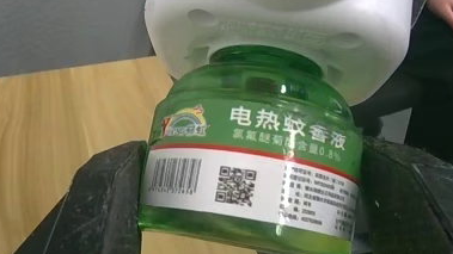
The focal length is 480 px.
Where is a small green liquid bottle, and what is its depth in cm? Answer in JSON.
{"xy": [253, 159], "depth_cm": 8.1}
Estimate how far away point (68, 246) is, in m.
0.06
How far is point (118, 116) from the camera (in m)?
0.45
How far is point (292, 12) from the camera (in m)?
0.08
